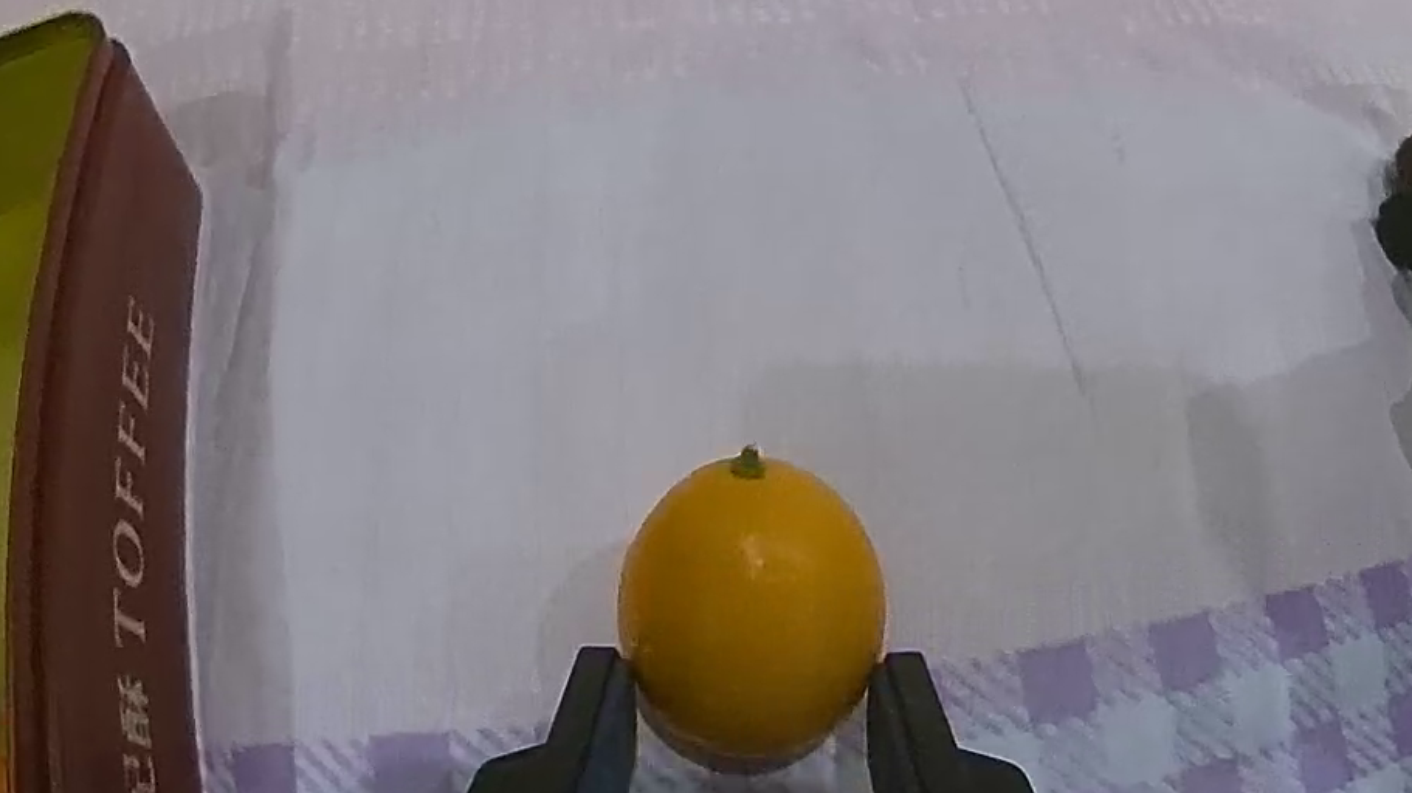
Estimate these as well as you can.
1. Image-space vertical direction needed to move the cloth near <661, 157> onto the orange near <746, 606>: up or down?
Down
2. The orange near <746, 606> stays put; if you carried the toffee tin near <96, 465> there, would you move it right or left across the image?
Right
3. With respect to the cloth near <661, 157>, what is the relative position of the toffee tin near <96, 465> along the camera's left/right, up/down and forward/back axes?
3.0 in to the left / 2.3 in down / 2.7 in back
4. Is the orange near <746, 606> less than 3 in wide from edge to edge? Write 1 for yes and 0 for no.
1
